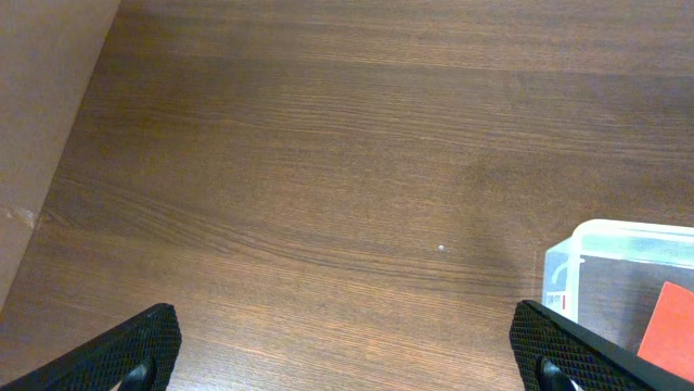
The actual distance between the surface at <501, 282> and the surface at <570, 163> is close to 6 inches.
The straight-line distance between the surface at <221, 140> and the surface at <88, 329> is 11 inches.
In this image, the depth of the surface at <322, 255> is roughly 16 inches.
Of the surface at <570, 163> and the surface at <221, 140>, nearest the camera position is the surface at <570, 163>.
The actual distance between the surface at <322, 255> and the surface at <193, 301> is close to 7 inches.
